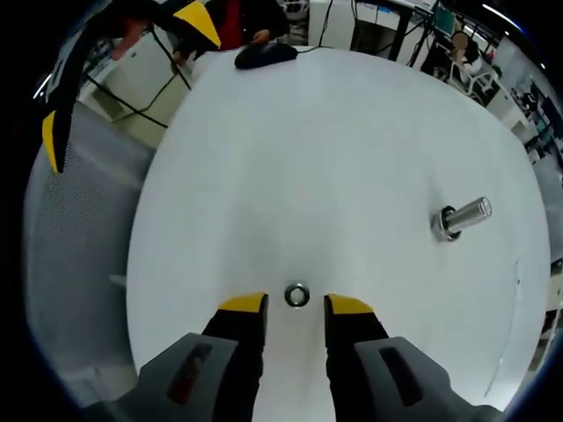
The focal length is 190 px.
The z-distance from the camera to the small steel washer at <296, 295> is 5.2 in.
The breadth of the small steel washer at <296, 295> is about 0.7 in.
